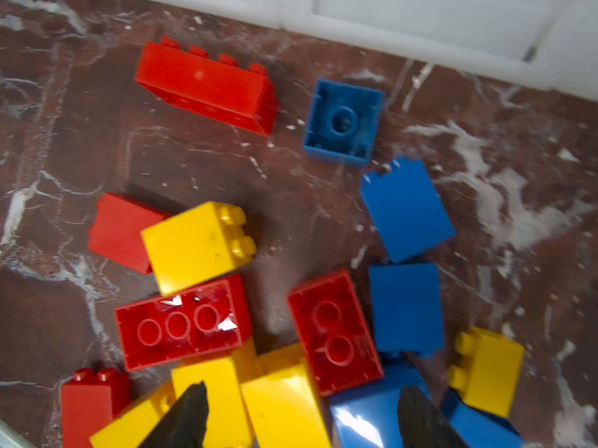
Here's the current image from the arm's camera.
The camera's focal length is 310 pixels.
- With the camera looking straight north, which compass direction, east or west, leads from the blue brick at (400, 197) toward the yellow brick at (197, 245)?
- west
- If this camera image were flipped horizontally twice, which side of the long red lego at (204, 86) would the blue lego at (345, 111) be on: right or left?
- right
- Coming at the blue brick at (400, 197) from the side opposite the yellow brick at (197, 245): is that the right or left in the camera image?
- right
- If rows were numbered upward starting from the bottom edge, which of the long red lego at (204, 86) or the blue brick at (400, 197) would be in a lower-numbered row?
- the blue brick
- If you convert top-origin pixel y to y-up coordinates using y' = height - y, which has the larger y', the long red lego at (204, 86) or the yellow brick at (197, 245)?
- the long red lego
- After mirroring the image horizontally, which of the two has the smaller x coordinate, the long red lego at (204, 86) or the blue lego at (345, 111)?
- the blue lego
